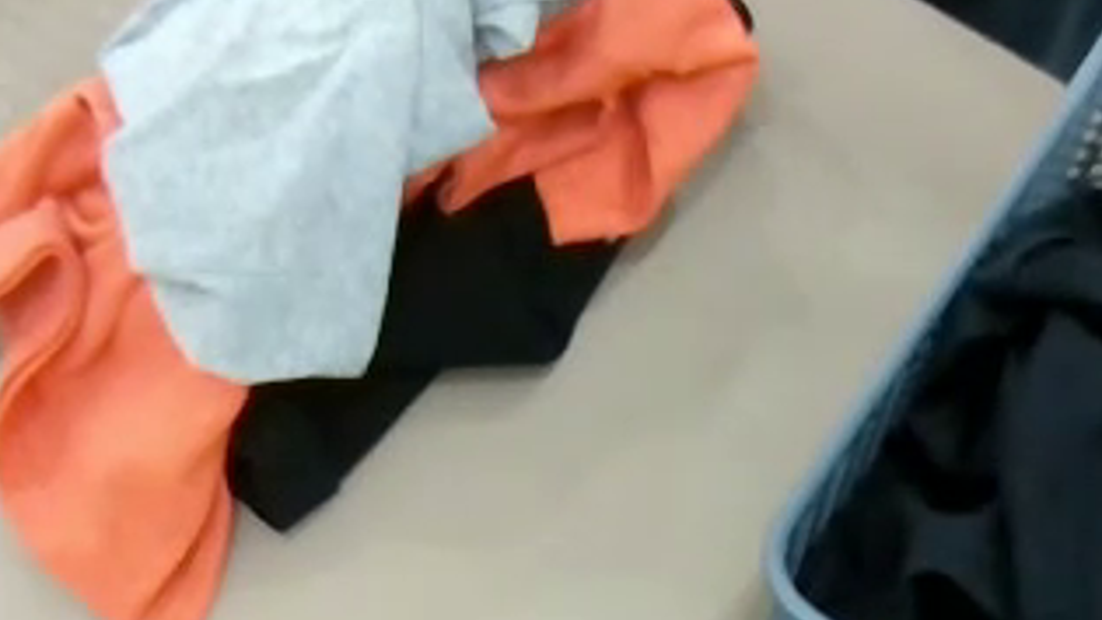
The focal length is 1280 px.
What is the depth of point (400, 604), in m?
0.472
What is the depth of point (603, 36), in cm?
46.8
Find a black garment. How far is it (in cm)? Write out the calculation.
Location: (488, 295)
Edges: (275, 526), (544, 213)
Size in pixels = √((544 − 275)² + (526 − 213)²) = 413 px
True size ≈ 16.1 cm
Distance from the camera = focal length × true size / size in pixels = 1280 × 16.1 / 413 = 49.9 cm
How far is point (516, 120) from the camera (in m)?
0.475
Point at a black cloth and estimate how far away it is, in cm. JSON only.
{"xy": [1093, 541], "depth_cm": 32.0}
